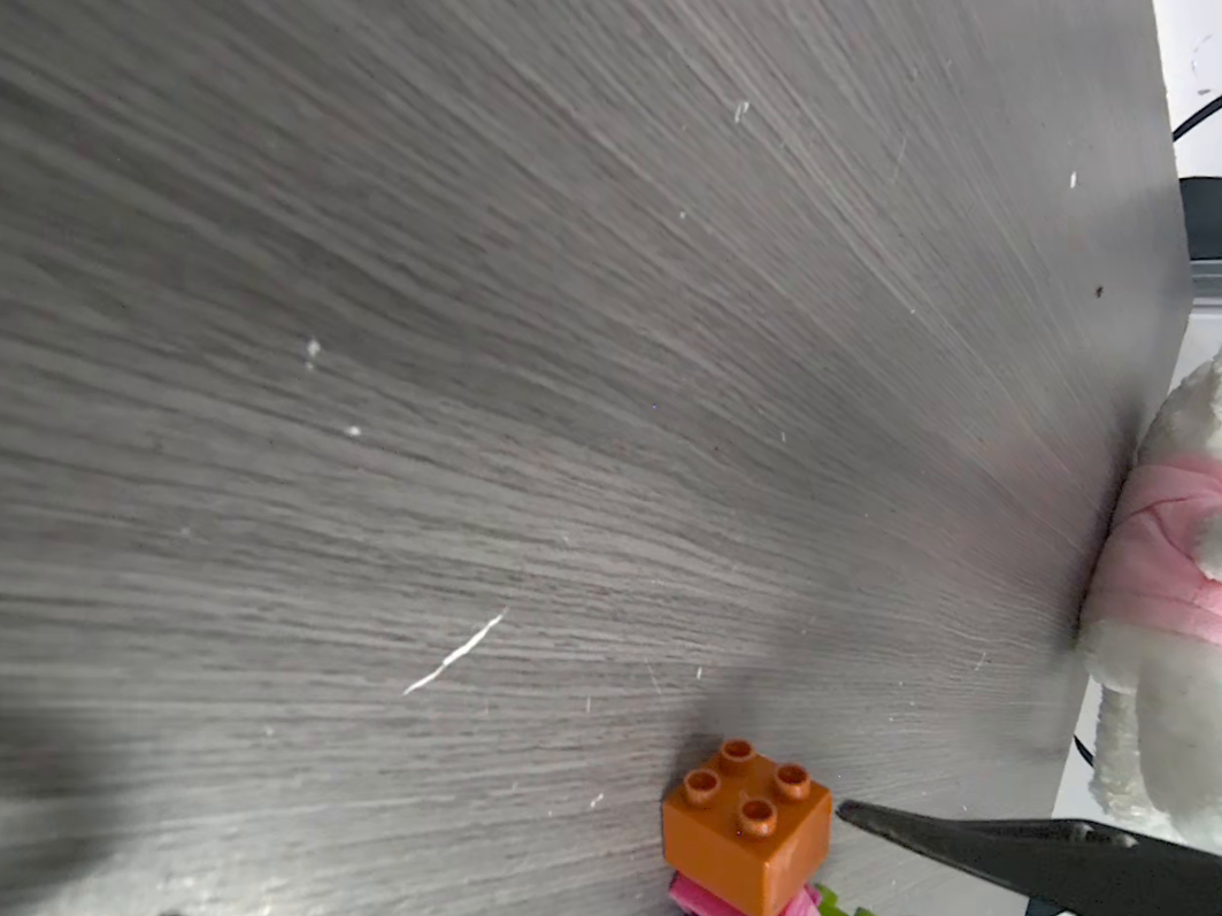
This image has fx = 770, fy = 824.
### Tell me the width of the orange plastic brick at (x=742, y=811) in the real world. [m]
0.037 m

